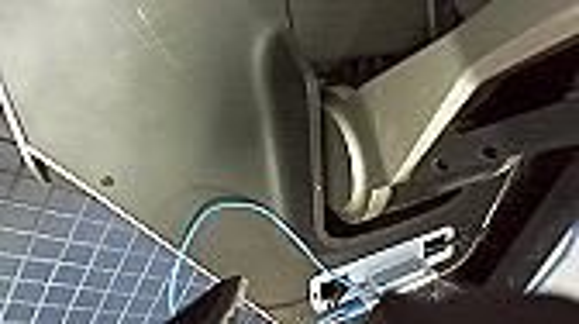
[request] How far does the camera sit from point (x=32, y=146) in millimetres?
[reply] 231 mm.
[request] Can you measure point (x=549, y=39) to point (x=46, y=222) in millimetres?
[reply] 706 mm.
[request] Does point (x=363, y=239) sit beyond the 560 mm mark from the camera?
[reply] No.
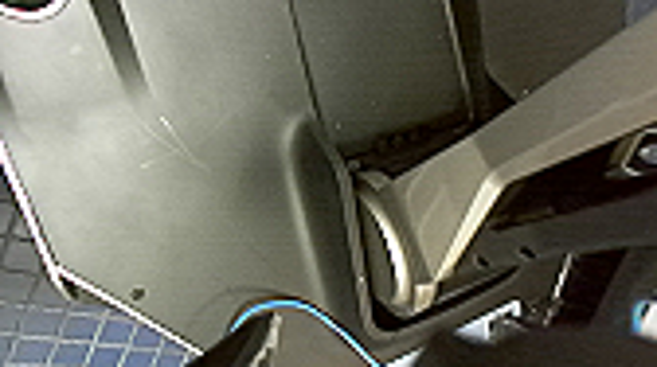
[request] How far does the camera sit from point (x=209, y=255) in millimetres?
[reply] 290 mm.
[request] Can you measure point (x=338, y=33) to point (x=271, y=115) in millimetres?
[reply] 117 mm.
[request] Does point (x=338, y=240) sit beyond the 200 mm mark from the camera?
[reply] Yes.
